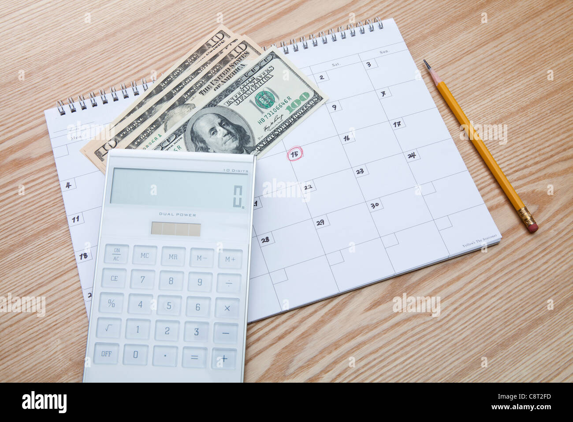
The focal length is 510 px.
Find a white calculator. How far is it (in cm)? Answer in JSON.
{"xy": [171, 268], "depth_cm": 40.4}
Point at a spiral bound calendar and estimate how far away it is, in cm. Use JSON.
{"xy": [320, 177], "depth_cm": 44.8}
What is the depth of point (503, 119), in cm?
47.2
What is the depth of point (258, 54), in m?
0.483
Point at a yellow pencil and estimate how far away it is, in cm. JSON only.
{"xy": [484, 152], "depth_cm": 45.8}
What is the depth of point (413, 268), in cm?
43.0
